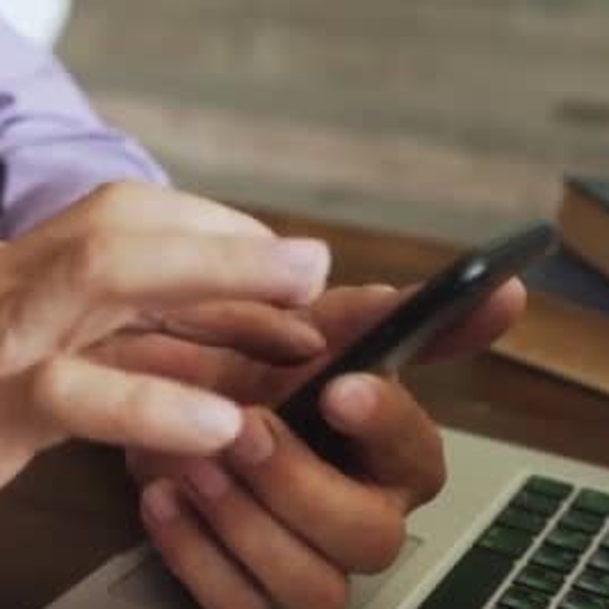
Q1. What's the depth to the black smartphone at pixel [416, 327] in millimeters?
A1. 793 millimeters

